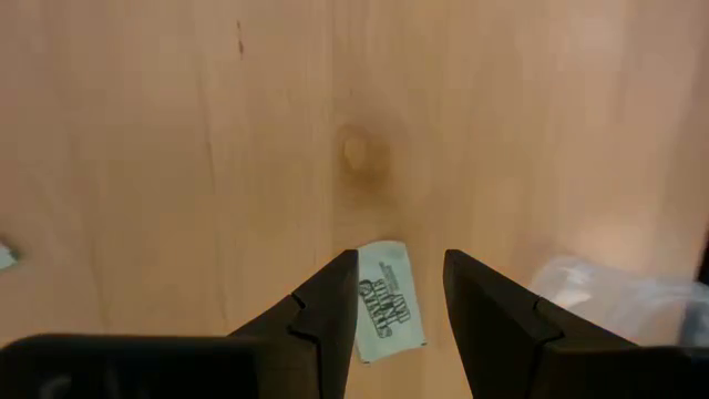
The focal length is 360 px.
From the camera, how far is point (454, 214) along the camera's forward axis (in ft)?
0.572

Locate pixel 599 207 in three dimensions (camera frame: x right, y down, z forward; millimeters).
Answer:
(134, 3, 196)

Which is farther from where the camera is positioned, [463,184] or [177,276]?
[463,184]

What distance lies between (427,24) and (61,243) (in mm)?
169

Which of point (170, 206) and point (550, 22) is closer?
point (170, 206)

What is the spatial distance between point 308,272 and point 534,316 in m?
0.112

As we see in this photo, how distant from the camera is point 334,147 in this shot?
0.152 meters

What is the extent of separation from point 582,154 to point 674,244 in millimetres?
98

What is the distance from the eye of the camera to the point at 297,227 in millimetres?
157

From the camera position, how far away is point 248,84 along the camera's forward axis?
138 millimetres

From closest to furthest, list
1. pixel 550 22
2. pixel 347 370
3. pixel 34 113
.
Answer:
pixel 347 370
pixel 34 113
pixel 550 22

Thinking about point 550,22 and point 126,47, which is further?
point 550,22

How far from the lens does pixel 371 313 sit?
0.175m

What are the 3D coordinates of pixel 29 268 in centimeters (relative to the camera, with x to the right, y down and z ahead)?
(-12.4, 2.5, 13.4)

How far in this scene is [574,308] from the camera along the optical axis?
0.209 m

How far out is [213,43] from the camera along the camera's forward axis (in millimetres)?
132

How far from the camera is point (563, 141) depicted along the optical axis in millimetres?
180

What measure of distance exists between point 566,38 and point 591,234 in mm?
105

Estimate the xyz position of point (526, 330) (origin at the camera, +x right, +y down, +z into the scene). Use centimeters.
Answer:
(2.9, 2.2, 6.1)

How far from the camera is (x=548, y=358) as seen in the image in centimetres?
5.4

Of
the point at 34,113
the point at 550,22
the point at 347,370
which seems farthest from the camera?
the point at 550,22

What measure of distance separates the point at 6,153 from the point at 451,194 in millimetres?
175

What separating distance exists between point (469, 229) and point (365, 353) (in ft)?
0.264
